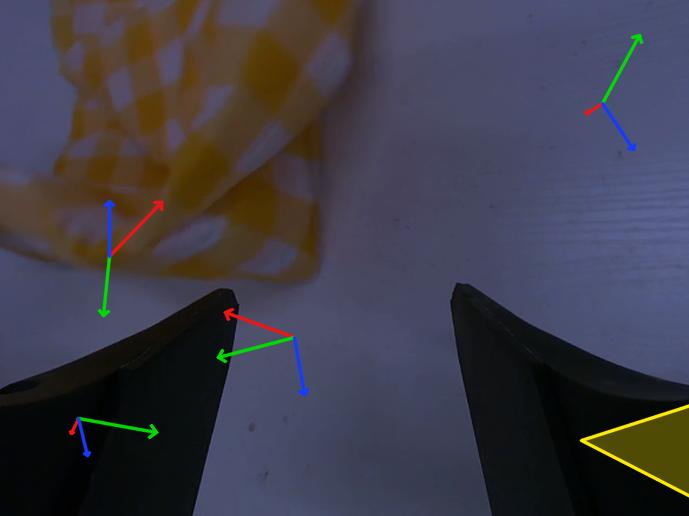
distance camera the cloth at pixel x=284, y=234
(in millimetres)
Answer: 236 millimetres.
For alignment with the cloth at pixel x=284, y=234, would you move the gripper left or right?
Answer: Left.
